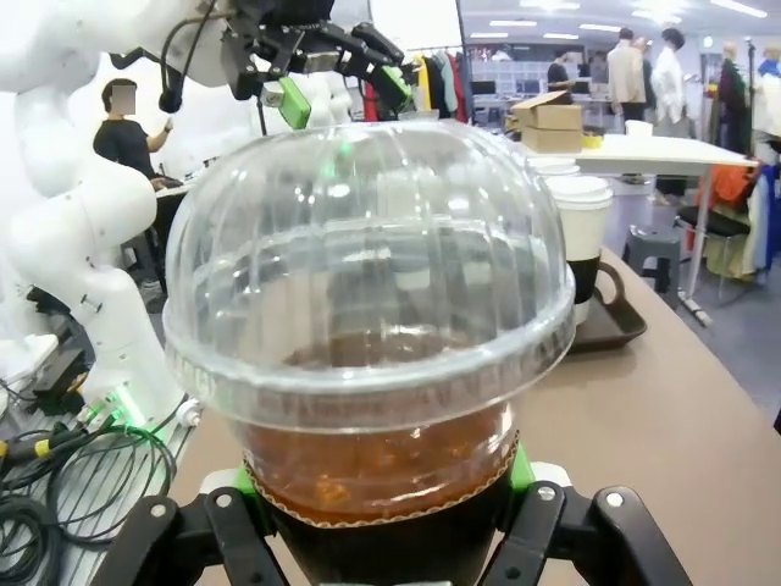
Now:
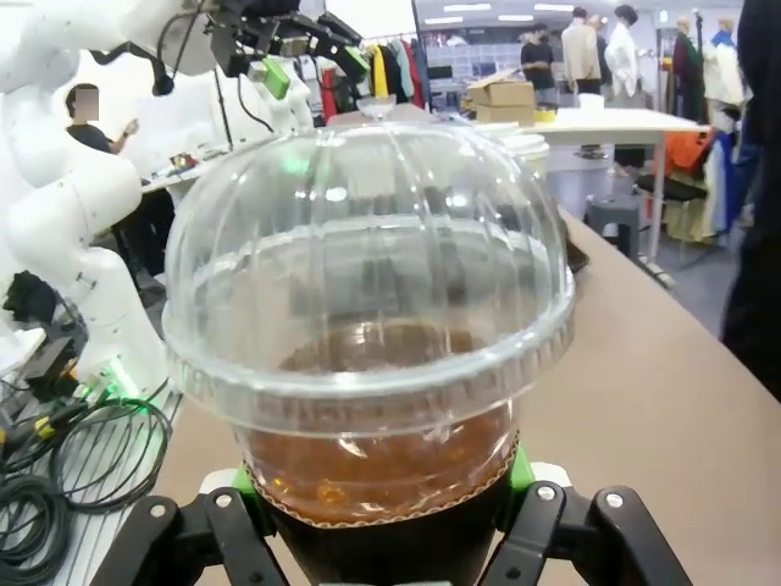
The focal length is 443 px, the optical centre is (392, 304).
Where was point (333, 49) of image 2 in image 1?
[370, 67]
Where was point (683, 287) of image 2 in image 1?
[721, 326]
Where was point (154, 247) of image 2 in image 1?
hidden
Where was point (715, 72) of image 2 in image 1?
[761, 102]
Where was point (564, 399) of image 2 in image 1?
hidden
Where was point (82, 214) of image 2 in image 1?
[90, 231]
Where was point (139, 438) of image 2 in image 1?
[142, 472]
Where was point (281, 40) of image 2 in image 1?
[305, 55]
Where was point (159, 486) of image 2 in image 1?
hidden
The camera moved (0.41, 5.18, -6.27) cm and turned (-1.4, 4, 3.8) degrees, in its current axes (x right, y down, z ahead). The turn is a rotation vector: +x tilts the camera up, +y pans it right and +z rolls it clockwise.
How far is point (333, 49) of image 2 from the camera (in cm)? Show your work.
In image 1: (370, 67)
Lens distortion: too large to triangulate
Estimated depth ≈ 38.8 cm
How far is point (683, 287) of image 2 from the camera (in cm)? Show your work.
In image 1: (721, 326)
Lens distortion: too large to triangulate
Estimated depth ≈ 203.9 cm
